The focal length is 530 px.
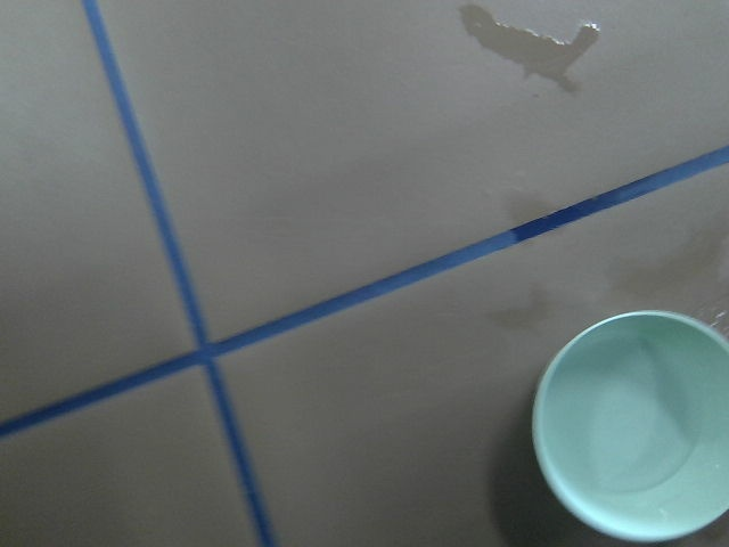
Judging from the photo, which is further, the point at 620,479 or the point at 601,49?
the point at 601,49

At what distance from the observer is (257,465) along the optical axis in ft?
1.117

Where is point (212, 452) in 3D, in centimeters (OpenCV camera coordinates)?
(-9.9, 11.4, 34.3)

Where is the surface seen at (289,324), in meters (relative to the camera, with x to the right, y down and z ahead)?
(-0.049, 0.031, 0.346)

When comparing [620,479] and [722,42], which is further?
[722,42]

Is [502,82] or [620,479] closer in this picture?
[620,479]

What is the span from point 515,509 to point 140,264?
0.948 feet

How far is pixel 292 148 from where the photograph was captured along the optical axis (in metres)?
0.353

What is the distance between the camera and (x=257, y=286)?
13.76 inches

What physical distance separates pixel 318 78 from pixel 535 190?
162 millimetres

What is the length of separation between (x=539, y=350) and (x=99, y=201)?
30.7 cm

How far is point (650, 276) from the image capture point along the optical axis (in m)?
0.332

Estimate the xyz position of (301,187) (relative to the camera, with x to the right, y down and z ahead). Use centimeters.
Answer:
(-4.2, -5.9, 35.2)

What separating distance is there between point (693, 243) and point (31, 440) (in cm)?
44.7

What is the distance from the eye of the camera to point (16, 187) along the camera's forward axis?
0.364m

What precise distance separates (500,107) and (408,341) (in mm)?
163

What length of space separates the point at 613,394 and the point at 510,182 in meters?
0.146

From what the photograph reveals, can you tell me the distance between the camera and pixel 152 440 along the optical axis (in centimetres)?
34.6

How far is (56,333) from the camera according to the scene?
0.355m

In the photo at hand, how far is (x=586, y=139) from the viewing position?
340 millimetres

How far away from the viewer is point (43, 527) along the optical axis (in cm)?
34.5
